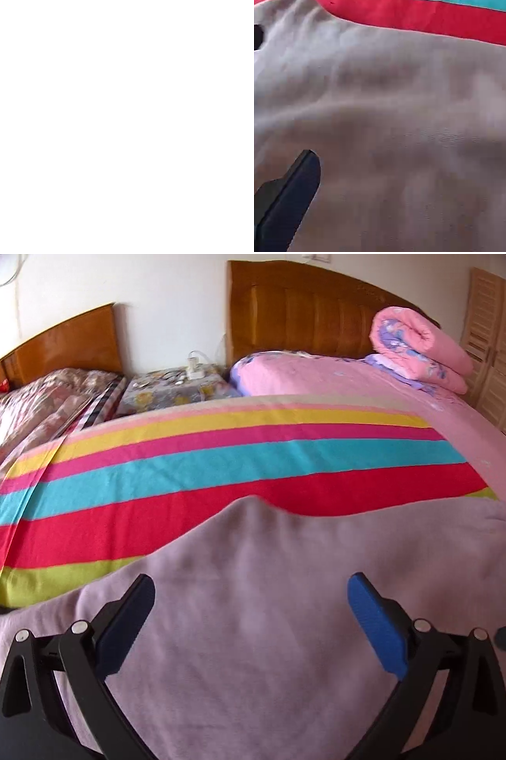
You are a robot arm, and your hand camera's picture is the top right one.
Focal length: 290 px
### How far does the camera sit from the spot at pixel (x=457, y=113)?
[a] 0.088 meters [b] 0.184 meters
b

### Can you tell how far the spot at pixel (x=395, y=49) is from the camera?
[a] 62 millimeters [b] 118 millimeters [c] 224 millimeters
c

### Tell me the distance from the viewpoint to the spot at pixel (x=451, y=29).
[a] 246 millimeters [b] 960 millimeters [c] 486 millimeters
a

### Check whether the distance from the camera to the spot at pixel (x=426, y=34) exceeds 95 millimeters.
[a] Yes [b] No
a

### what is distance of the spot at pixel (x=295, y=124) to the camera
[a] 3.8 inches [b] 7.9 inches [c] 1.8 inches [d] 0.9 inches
b

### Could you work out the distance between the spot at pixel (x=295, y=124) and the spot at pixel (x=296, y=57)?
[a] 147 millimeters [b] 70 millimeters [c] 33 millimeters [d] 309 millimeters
b

